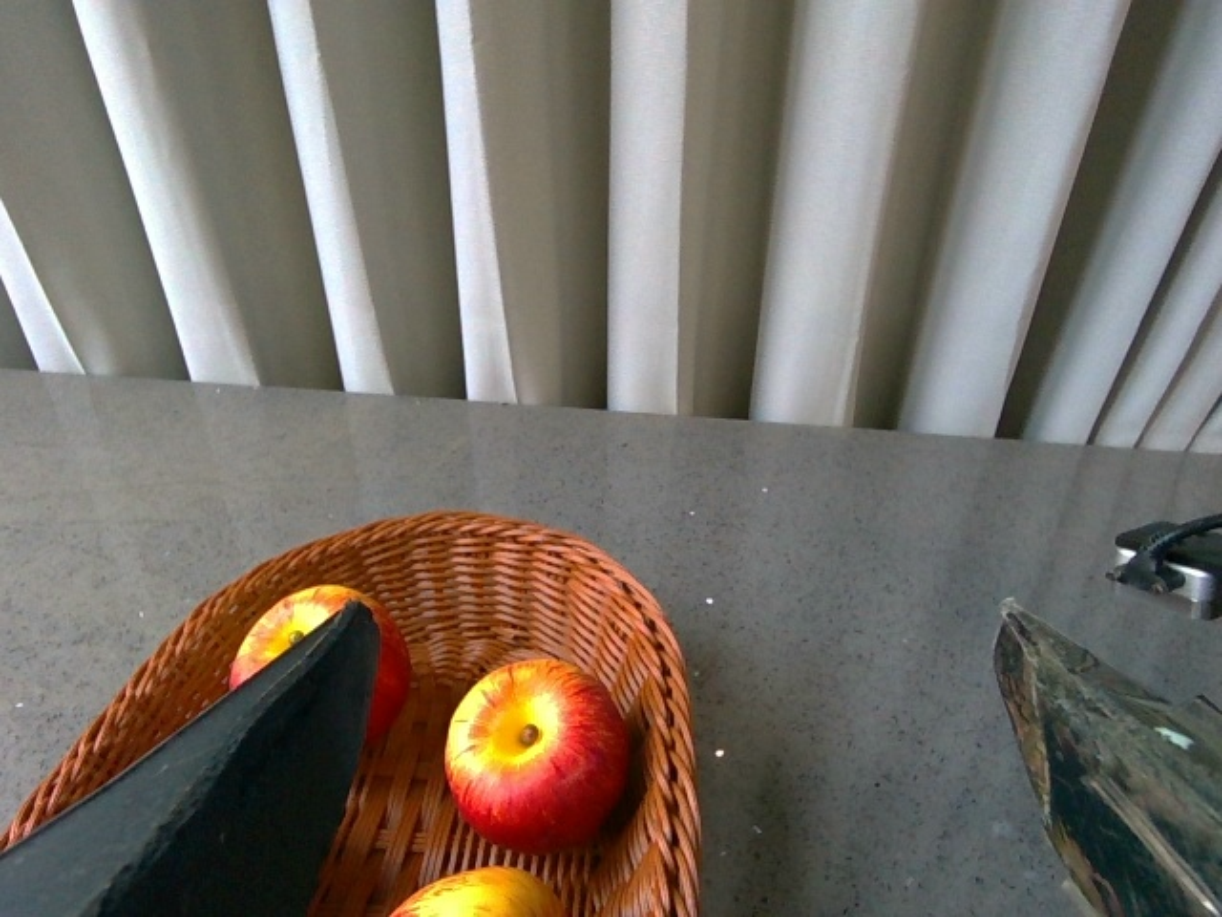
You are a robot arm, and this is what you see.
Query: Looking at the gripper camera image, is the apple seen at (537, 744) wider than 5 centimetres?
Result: Yes
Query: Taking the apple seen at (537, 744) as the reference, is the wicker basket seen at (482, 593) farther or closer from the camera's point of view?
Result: farther
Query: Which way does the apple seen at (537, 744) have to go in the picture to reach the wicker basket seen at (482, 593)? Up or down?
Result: up
